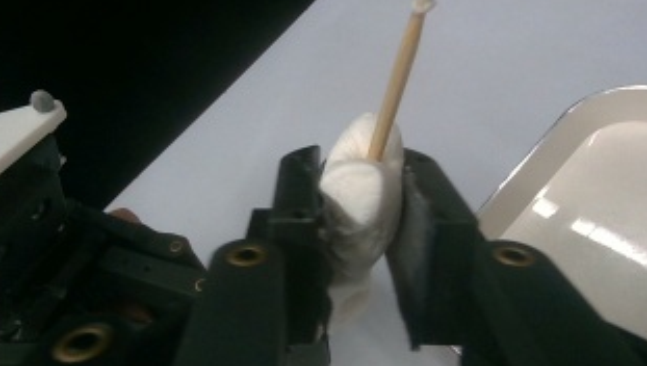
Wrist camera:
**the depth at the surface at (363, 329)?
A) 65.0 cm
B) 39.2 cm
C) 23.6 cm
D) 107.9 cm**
C

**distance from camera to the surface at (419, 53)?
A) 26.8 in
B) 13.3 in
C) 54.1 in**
B

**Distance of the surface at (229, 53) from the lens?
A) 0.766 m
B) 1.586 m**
A

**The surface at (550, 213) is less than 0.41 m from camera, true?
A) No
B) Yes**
B

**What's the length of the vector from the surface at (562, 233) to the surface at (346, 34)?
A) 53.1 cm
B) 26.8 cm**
B

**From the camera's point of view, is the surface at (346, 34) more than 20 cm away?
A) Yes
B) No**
A

